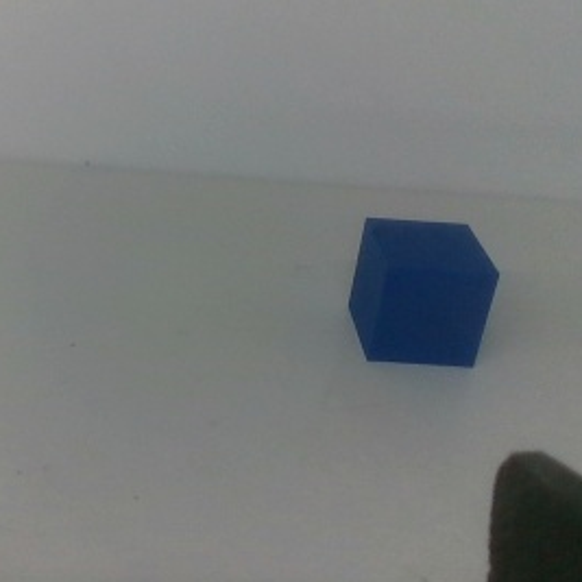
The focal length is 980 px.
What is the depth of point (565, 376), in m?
0.47
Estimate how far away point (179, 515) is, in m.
0.36
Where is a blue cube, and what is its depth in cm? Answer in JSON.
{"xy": [426, 273], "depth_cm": 43.8}
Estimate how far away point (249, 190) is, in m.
0.64
